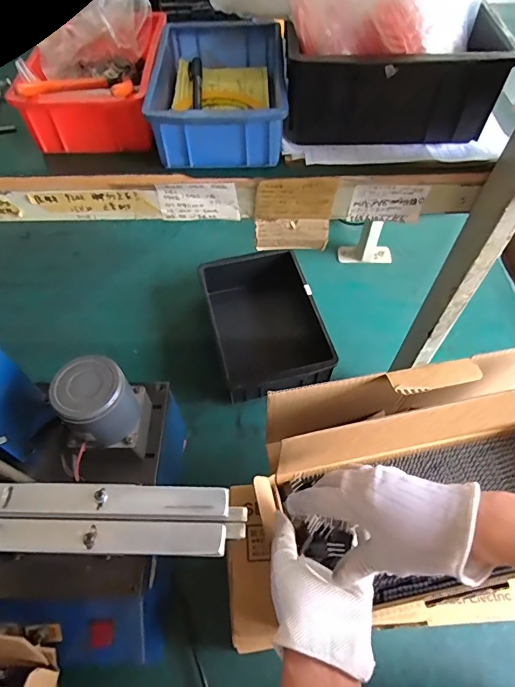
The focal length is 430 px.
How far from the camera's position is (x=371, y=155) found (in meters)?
0.43

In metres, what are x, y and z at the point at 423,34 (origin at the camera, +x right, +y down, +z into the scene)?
(0.147, -0.273, 0.379)

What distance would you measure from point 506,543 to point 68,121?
52.7cm

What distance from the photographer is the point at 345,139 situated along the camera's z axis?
0.44 meters

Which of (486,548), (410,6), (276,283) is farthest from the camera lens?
(276,283)

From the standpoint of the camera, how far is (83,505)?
15.13 inches

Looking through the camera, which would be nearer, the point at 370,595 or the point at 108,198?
the point at 370,595

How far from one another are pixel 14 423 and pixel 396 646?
58.7 cm

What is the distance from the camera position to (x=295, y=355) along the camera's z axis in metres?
0.89

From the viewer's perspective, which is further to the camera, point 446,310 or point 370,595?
point 446,310

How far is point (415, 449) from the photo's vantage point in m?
0.52

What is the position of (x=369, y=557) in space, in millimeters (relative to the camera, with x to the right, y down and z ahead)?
(91, 175, 350)

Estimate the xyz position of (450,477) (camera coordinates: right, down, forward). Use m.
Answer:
(0.231, 0.160, 0.513)

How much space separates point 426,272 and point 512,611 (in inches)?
24.14

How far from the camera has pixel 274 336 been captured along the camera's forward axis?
2.934 feet

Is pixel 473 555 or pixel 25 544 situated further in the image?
pixel 25 544

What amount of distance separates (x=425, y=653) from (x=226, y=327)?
24.75 inches

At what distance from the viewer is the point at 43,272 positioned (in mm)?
966

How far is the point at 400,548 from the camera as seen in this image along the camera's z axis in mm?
330

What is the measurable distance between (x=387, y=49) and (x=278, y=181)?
0.15 meters

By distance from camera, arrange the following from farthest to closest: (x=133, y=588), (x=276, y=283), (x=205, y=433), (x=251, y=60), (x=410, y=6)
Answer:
(x=276, y=283) → (x=205, y=433) → (x=251, y=60) → (x=133, y=588) → (x=410, y=6)

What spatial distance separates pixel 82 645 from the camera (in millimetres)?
464

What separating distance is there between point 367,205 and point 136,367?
0.57 meters
